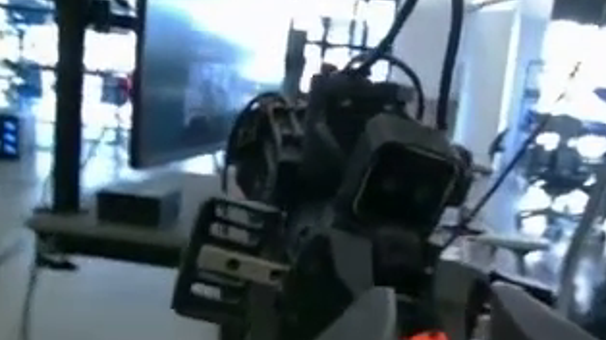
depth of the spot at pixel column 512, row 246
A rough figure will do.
approximately 2.1 m
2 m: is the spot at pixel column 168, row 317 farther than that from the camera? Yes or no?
yes
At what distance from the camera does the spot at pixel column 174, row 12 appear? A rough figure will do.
approximately 1.0 m
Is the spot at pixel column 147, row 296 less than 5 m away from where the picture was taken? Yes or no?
yes
